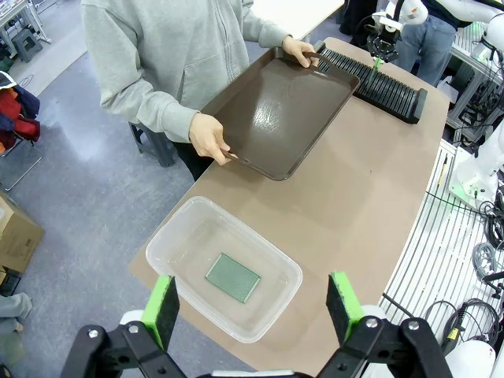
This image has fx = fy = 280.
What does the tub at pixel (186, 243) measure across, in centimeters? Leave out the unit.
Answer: 21.2
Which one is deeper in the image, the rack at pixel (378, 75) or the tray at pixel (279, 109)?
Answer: rack
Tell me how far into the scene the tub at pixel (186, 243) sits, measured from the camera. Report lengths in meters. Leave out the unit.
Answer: 0.721
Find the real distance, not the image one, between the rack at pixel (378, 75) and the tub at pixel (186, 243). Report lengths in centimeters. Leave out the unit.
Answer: 90.9
